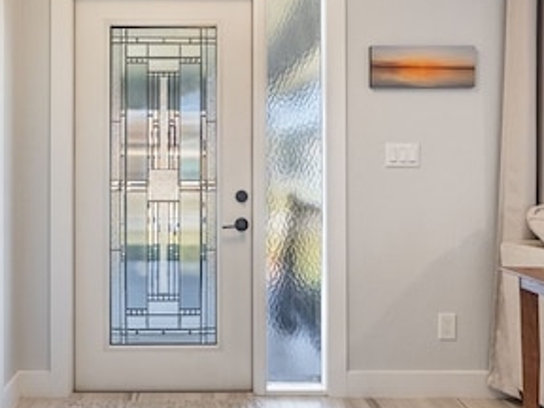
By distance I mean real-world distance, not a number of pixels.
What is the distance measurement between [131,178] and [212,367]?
1.05 metres

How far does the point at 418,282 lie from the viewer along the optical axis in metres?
2.77

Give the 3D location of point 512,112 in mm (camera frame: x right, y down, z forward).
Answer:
(1133, -458, 2686)

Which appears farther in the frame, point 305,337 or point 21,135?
point 305,337

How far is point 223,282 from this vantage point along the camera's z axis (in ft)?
8.69

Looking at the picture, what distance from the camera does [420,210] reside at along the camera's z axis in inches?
108

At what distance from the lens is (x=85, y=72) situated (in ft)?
8.04

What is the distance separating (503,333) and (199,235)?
1540mm

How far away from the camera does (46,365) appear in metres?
2.46

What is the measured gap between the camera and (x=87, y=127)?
2469 mm

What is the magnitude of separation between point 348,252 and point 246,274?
1.72ft

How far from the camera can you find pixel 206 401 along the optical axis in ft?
8.34

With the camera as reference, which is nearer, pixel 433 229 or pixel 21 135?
pixel 21 135

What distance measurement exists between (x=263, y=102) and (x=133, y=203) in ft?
2.76

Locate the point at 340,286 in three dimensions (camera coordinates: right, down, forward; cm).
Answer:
(31, 40, 268)

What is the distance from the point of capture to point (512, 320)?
269cm

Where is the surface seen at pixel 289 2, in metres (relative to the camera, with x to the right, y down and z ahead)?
(0.08, -1.05, 2.63)

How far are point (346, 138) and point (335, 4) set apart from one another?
2.22 ft

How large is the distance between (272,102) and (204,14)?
0.58m

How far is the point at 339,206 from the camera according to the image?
104 inches
